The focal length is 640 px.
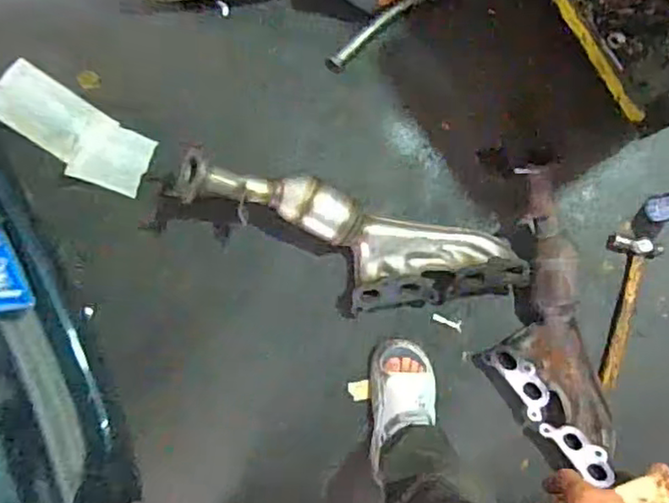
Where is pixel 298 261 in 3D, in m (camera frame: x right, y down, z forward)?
(-0.070, 0.021, 1.399)

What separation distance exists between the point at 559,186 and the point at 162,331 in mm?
881

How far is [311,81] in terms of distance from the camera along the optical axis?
135.6 cm

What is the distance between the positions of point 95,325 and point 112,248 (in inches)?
6.17

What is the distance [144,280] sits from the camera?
1.361 metres

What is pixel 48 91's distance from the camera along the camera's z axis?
1223 millimetres

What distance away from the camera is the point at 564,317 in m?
1.251

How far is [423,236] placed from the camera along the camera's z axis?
1253 mm

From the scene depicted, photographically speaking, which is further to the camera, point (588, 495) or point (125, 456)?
point (125, 456)

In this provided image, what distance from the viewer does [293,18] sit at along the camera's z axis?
1.323 meters

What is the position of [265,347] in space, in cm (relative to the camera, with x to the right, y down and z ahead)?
(-14.5, 21.0, 142.2)

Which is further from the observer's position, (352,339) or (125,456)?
(352,339)

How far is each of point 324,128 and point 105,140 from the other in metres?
0.424

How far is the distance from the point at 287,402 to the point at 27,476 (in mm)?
767

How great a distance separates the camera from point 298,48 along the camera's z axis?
134.1 centimetres

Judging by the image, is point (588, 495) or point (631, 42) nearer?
point (588, 495)

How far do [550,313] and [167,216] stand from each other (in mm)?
802

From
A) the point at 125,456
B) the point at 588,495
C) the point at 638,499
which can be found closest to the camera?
the point at 588,495

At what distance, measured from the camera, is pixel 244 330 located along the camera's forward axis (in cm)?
142.3

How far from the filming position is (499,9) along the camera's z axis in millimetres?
1277

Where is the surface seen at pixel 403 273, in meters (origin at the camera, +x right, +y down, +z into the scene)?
(0.141, 0.043, 1.268)

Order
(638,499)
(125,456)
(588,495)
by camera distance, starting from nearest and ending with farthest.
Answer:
(588,495) < (125,456) < (638,499)

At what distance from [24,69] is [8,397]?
0.730m
